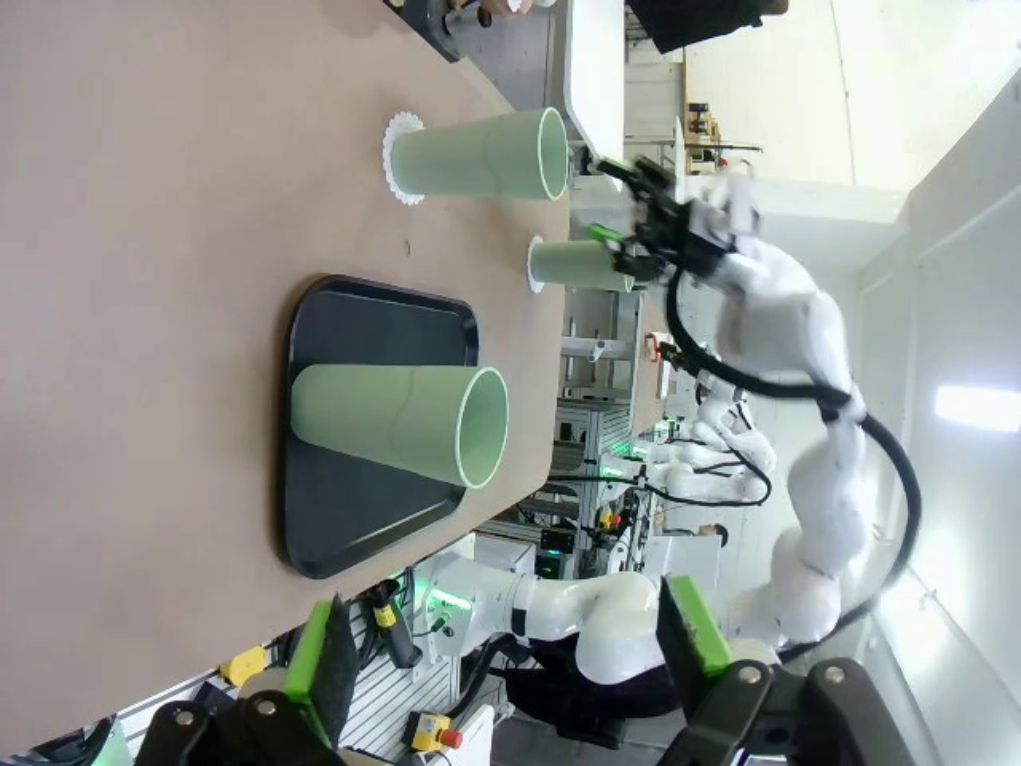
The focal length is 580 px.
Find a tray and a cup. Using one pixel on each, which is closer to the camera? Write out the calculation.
Tray: at (345, 506), depth ≈ 52.2 cm
Cup: at (431, 422), depth ≈ 37.3 cm
Compare the depths: 37.3 < 52.2
Closer: cup
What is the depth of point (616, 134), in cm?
150.6
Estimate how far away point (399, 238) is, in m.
0.565
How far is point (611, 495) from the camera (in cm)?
251.2
